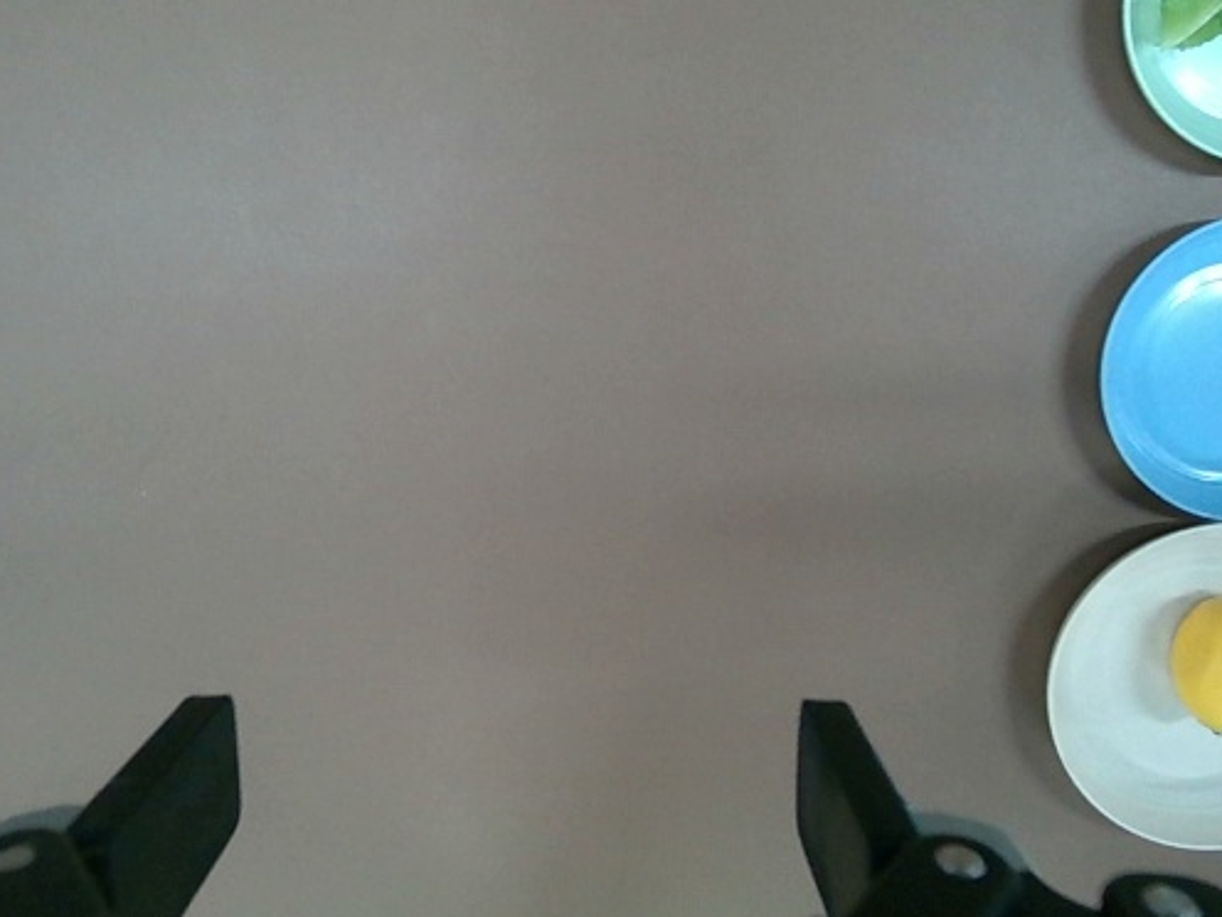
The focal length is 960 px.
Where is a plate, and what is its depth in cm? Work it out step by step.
Position in the image: (1173, 782)
Opposite edges: (1202, 526), (1202, 849)
Apparent size = 849 - 526 = 323 px
Actual size: about 22.4 cm
Depth = focal length * actual size / apparent size = 960 * 22.4 / 323 = 66.6 cm
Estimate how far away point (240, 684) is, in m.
0.663
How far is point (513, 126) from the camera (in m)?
0.613
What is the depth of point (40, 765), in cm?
67.4
